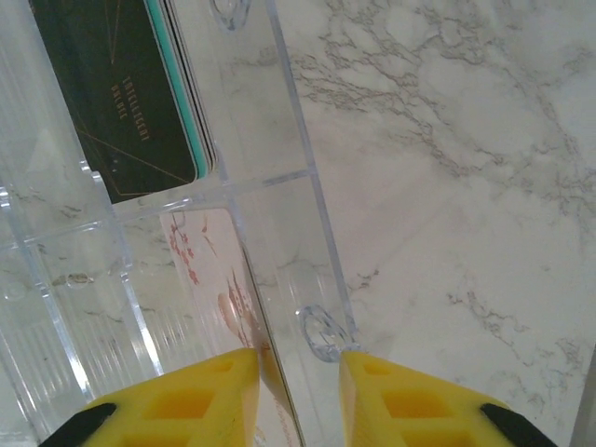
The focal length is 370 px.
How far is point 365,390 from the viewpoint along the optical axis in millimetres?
69

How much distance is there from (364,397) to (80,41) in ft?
0.34

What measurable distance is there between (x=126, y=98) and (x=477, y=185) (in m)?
0.24

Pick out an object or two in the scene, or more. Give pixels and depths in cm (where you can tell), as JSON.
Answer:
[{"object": "teal card", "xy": [194, 122], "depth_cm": 7.7}, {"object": "whitish card", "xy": [200, 270], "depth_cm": 17.5}, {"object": "dark card", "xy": [103, 93], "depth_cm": 9.1}, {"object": "clear plastic compartment tray", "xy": [271, 112]}]

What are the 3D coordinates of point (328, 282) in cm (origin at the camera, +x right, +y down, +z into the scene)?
(1.7, 3.2, 20.7)

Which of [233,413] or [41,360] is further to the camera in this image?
[41,360]

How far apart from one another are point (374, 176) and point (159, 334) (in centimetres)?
14.3

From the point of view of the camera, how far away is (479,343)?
0.27 metres

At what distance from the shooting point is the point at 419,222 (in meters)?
0.23

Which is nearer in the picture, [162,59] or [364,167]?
[162,59]

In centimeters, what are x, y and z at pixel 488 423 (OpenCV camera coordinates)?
(3.1, 3.1, 5.8)

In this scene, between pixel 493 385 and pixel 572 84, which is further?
pixel 572 84

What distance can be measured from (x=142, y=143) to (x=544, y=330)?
0.34 meters

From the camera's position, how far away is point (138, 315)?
0.539 ft

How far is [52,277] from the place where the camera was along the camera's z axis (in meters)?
0.15

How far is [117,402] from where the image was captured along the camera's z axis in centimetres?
6.4

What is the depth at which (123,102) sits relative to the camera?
0.287 ft

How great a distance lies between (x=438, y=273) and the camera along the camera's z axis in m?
0.24
